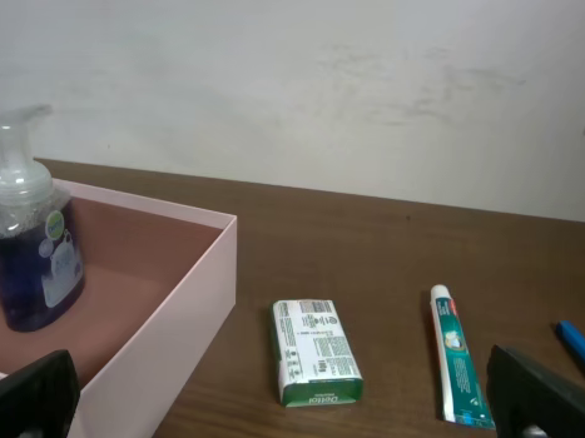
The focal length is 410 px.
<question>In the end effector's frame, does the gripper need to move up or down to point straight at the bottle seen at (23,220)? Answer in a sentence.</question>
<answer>To aim directly at the bottle seen at (23,220), the end effector must shift, in its own frame, down.</answer>
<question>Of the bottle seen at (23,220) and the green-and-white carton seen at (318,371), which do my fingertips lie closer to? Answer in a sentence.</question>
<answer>Of the two candidates, the bottle seen at (23,220) and the green-and-white carton seen at (318,371), the one nearest the TCP is the green-and-white carton.</answer>
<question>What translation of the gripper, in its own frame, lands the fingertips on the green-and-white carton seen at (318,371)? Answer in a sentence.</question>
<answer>In the gripper frame, the offset from the fingertips to the green-and-white carton seen at (318,371) is 0.031 m right, 0.138 m down and 0.142 m forward.</answer>
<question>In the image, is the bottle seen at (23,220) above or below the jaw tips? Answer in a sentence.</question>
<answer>In the image, the bottle seen at (23,220) is above the jaw tips.</answer>
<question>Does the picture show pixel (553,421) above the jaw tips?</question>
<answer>No.</answer>
